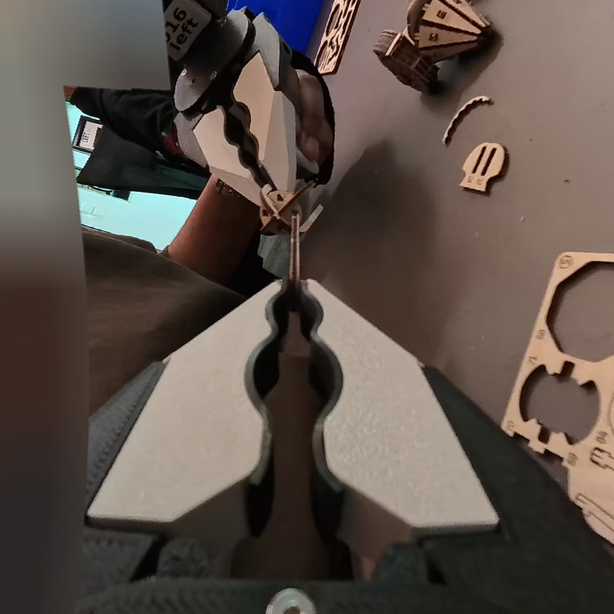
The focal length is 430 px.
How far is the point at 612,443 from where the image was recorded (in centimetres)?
13.0

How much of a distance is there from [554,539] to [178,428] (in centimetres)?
6.2

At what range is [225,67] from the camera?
0.268 meters

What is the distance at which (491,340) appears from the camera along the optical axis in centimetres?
18.5

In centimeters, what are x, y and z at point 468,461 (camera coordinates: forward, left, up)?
(7.3, -2.7, -2.7)

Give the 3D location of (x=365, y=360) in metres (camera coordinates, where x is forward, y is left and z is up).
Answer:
(0.096, -0.013, -0.012)

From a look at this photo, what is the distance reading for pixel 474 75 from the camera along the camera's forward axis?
23.8cm

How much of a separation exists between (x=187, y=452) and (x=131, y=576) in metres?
0.020

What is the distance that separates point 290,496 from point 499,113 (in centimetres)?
22.6

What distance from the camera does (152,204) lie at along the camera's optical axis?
4606 mm

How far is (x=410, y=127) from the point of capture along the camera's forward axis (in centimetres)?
28.9

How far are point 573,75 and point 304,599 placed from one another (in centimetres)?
20.9

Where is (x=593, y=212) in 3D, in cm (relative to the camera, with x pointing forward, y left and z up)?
(15.6, -10.1, 3.3)

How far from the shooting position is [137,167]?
1417 millimetres

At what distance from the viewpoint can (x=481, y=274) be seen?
199 mm

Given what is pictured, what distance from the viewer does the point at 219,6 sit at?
290 mm
